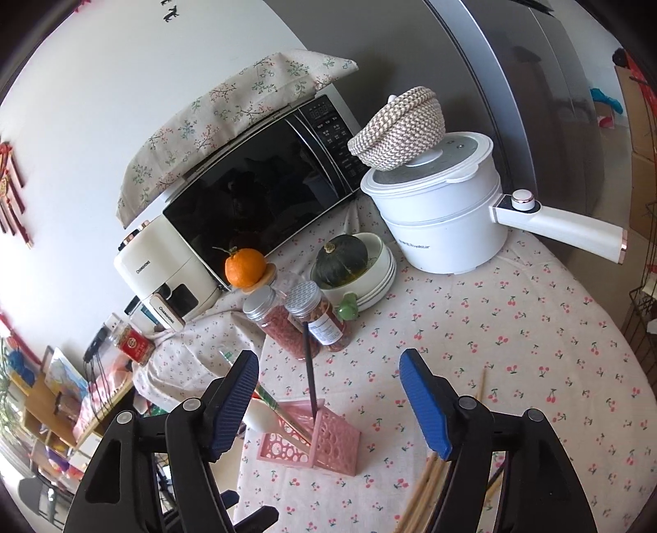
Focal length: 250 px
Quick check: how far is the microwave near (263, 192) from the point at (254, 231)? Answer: 0.090 m.
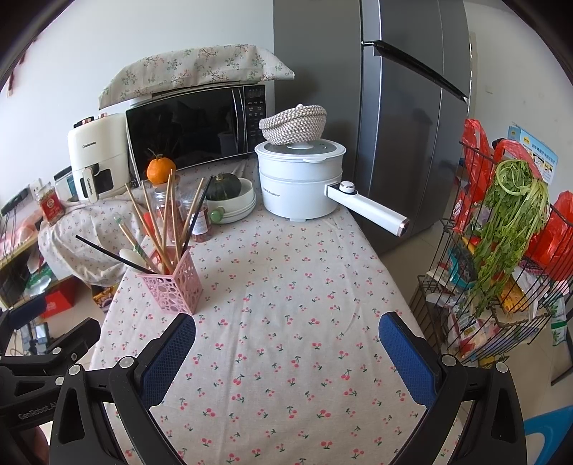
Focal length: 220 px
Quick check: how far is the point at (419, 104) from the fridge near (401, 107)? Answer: 0.116 m.
